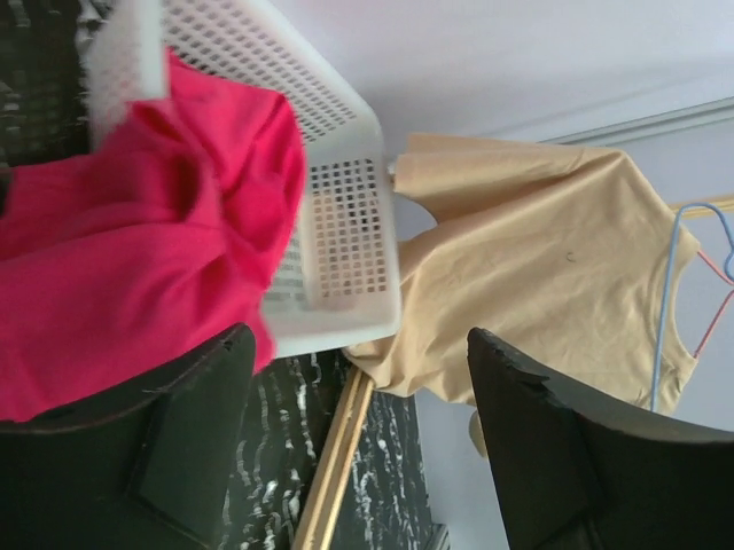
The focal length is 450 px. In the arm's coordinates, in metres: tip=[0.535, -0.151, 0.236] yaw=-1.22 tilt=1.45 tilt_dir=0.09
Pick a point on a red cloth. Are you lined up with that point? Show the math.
Red cloth: at (143, 245)
Spot straight below the gripper: (102, 367)
Gap right in the picture ≈ -0.010 m (measured in the arm's xy plane; from this camera angle, the point appears right of the landing spot)
Gap up in the picture ≈ 0.052 m
Picture right, in the arm's axes = (cos(yaw), sin(yaw)) = (cos(-1.22), sin(-1.22)) = (0.344, -0.939)
Picture up, in the arm's axes = (-sin(yaw), cos(yaw)) = (0.939, 0.344)
Move = gap right × picture right + gap up × picture up = -0.010 × (0.344, -0.939) + 0.052 × (0.939, 0.344) = (0.045, 0.027) m
Target = tip + move = (0.535, -0.151) + (0.045, 0.027) = (0.580, -0.124) m
Distance to move = √(0.045² + 0.027²) = 0.052 m
Lined up (within 0.02 m)? 0.052 ≥ 0.02, so no
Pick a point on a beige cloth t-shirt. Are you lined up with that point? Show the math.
Beige cloth t-shirt: at (544, 254)
Spot straight below the gripper: (102, 367)
Gap right in the picture ≈ 0.374 m
Gap up in the picture ≈ 0.193 m
Picture right, in the arm's axes = (cos(yaw), sin(yaw)) = (cos(-1.22), sin(-1.22)) = (0.344, -0.939)
Picture up, in the arm's axes = (-sin(yaw), cos(yaw)) = (0.939, 0.344)
Move = gap right × picture right + gap up × picture up = 0.374 × (0.344, -0.939) + 0.193 × (0.939, 0.344) = (0.310, -0.285) m
Target = tip + move = (0.535, -0.151) + (0.310, -0.285) = (0.845, -0.436) m
Distance to move = √(0.310² + (-0.285)²) = 0.421 m
Lined up (within 0.02 m)? 0.421 ≥ 0.02, so no
